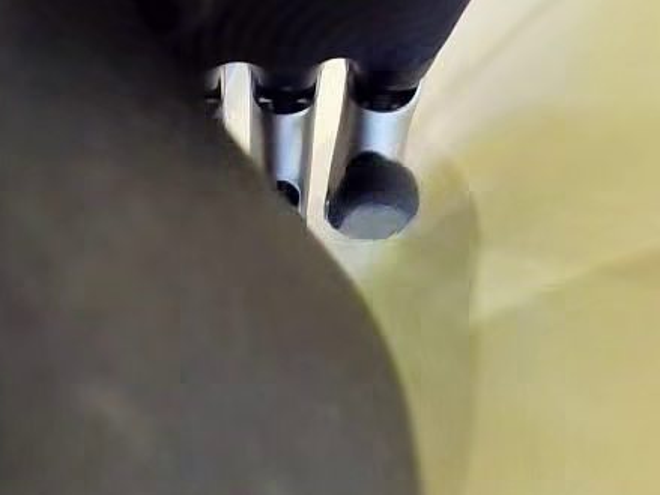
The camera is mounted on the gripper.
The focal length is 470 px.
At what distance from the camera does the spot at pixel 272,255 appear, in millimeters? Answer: 61 mm
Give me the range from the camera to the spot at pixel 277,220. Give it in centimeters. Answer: 6.3 cm
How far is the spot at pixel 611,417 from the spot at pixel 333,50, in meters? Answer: 0.118 m
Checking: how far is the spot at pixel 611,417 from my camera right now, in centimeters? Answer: 13.1 cm
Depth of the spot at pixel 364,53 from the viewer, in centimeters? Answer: 7.3 cm
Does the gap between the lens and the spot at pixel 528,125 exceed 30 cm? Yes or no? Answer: no
